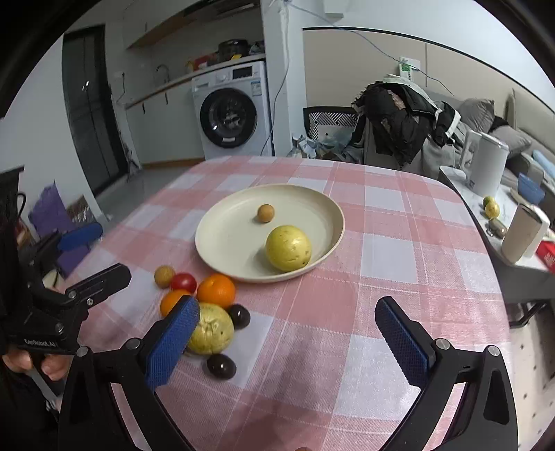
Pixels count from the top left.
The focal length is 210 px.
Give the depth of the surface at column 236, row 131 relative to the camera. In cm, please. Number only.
151.9
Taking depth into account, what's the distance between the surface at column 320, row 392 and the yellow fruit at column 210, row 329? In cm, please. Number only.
10.5
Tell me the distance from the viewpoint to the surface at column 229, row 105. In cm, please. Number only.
138.5
